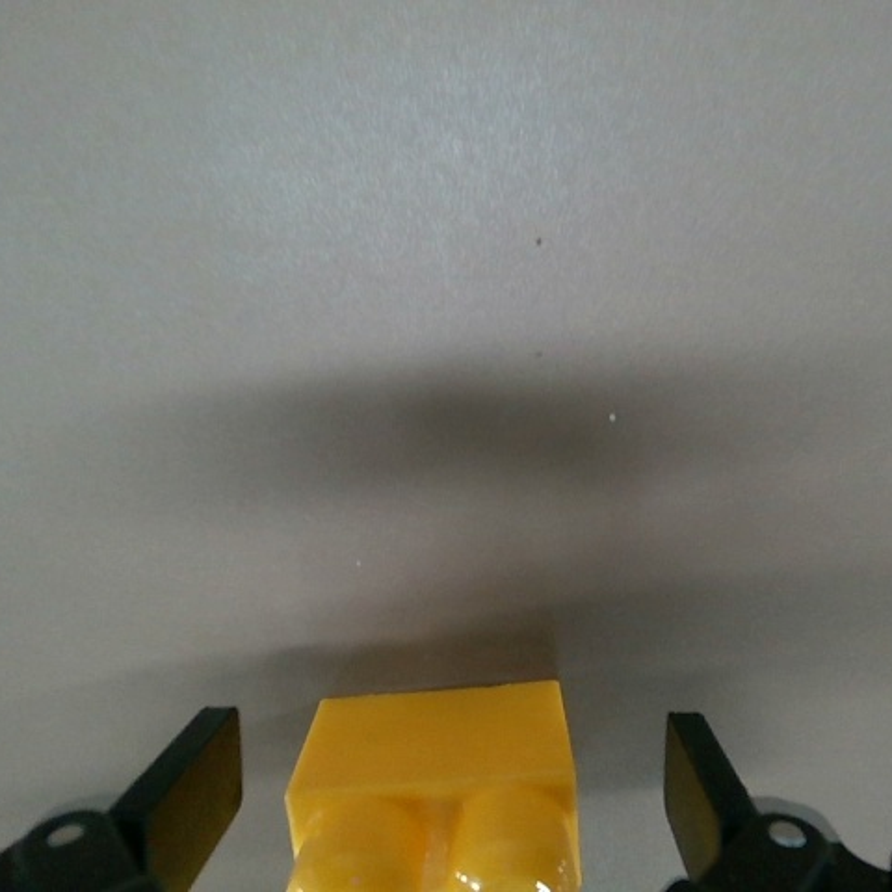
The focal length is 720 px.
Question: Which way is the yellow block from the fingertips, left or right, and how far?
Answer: 4 mm to the left

